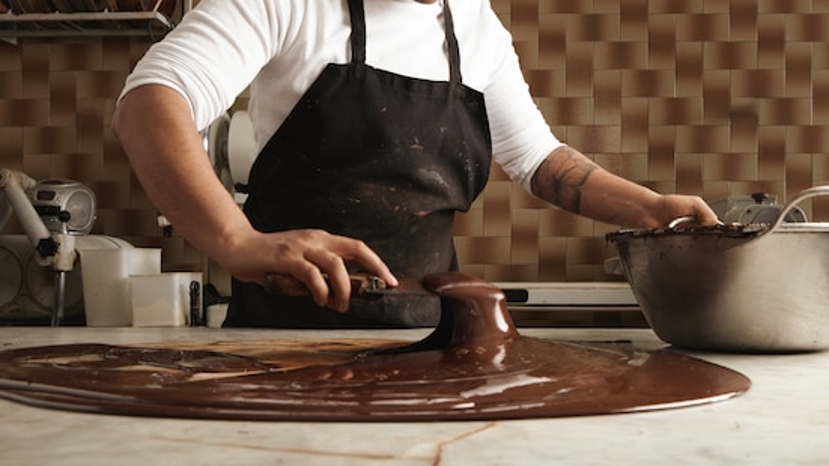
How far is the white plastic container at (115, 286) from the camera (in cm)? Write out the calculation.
Opposite edges: (81, 271), (161, 271)
True span ≈ 20.2 cm
Span in pixels = 161 − 81 = 80 px
Focal length ≈ 1100 px
Depth = focal length × true span ÷ span in pixels = 1100 × 20.2 ÷ 80 = 277.8 cm
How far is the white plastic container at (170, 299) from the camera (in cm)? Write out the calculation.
Opposite edges: (130, 300), (202, 300)
True span ≈ 16.6 cm
Span in pixels = 202 − 130 = 72 px
Depth = focal length × true span ÷ span in pixels = 1100 × 16.6 ÷ 72 = 253.6 cm
